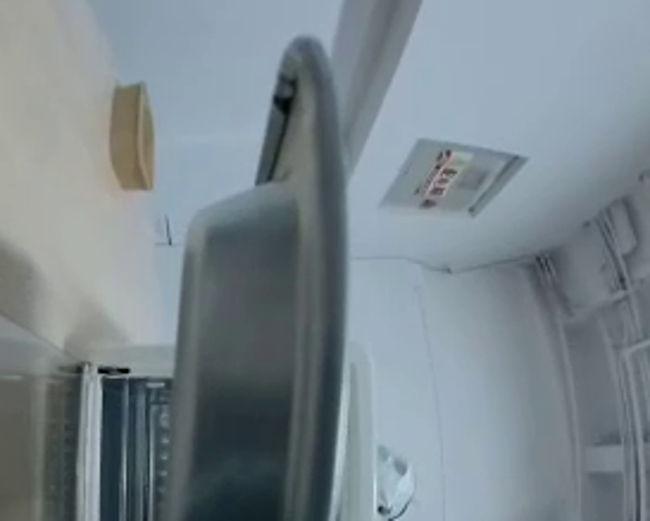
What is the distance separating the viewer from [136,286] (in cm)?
58.4

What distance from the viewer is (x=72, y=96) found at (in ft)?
1.03

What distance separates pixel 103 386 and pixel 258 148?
4.719 ft

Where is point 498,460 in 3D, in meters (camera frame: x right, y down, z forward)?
(1.076, 1.049, 1.963)

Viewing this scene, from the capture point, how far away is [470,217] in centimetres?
204.4

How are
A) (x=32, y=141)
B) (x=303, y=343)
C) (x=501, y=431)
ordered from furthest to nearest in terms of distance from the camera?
1. (x=501, y=431)
2. (x=32, y=141)
3. (x=303, y=343)

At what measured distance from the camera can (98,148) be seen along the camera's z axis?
0.40 metres

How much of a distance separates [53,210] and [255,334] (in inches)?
11.59

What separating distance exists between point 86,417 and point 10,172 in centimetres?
20.3

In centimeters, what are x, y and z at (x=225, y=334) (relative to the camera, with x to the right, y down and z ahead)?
(-1.8, 1.3, 6.4)

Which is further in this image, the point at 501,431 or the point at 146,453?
the point at 501,431

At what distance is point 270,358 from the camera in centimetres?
6.1

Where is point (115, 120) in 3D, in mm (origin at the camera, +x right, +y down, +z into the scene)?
(-277, -219, 462)

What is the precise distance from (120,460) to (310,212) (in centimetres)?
31.3

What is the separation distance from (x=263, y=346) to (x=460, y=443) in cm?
225.2

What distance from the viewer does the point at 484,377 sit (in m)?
2.17

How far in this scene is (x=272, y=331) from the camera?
6.3 centimetres

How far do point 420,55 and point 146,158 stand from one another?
3.182ft

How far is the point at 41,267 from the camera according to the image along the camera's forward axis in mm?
225

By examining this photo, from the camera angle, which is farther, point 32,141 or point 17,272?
point 32,141

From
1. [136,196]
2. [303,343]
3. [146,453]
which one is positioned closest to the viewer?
[303,343]

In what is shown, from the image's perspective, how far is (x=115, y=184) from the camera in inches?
18.82

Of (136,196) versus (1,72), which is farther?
(136,196)
